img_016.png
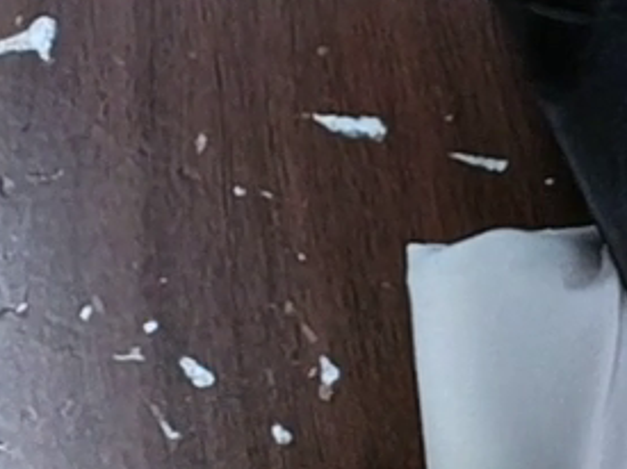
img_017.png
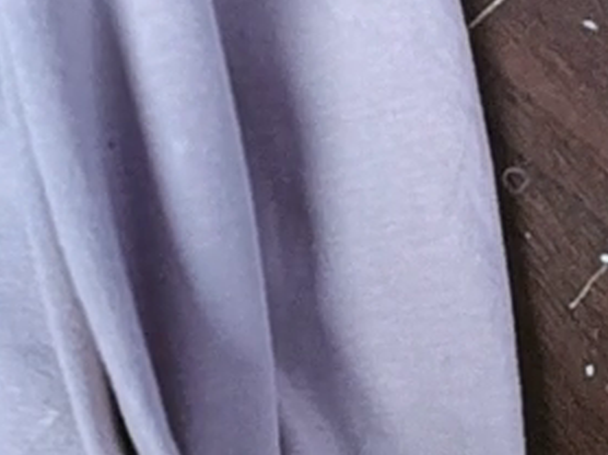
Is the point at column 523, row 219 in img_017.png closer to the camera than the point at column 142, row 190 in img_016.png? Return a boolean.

true

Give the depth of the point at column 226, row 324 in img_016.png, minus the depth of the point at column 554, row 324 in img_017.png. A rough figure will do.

1 in

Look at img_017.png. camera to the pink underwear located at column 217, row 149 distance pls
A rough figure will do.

4 in

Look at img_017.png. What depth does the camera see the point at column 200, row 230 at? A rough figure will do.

4 in

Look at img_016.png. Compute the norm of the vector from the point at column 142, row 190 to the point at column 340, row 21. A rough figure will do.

2 in

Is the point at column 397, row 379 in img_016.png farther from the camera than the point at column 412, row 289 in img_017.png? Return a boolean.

true

